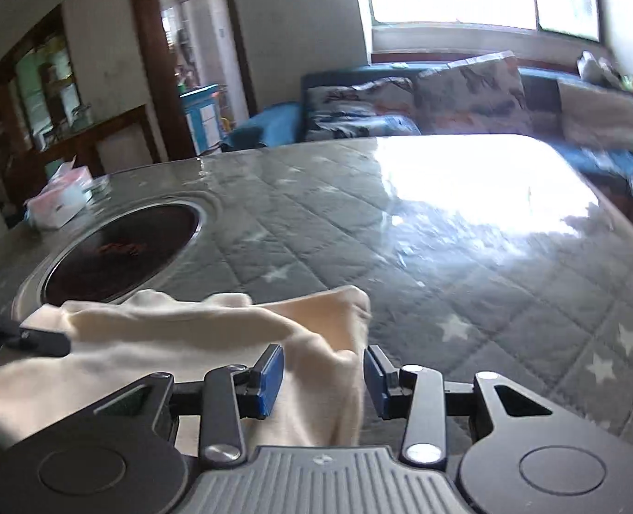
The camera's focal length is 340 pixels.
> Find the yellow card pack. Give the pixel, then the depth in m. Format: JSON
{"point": null, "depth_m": null}
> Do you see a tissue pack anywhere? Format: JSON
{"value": true}
